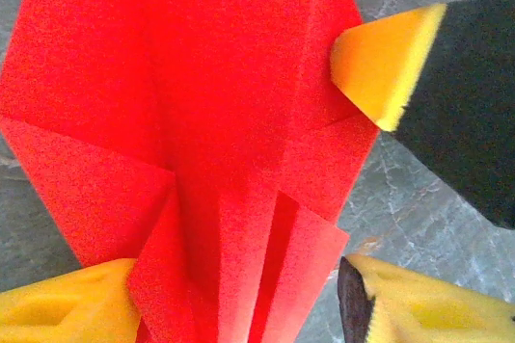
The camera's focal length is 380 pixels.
Report the horizontal and vertical correction that brings the gripper in line with the creased red paper plane @ x=172, y=115. In mm, please.
Answer:
Left: 19 millimetres and up: 30 millimetres
Distance of the creased red paper plane @ x=172, y=115 from the lens, in mm?
Answer:
110 millimetres
